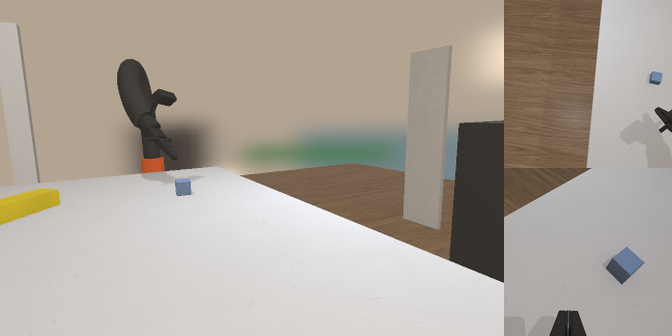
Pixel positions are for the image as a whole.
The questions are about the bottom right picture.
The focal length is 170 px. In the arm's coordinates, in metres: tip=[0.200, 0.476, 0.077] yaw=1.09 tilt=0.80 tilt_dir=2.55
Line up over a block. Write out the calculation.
Block: at (624, 265)
Spot straight below the gripper: (561, 329)
Offset right in the image ≈ 0.079 m
Offset up in the image ≈ 0.075 m
Image right, in the arm's axes = (cos(yaw), sin(yaw)) = (cos(1.09), sin(1.09)) = (0.462, 0.887)
Image up, in the arm's axes = (-sin(yaw), cos(yaw)) = (-0.887, 0.462)
Move = offset right × image right + offset up × image up = 0.079 × (0.462, 0.887) + 0.075 × (-0.887, 0.462) = (-0.030, 0.105) m
Target = tip + move = (0.200, 0.476) + (-0.030, 0.105) = (0.170, 0.581) m
Length of the move = √((-0.030)² + 0.105²) = 0.109 m
Lined up before the move (within 0.02 m)? 0.109 ≥ 0.02, so no
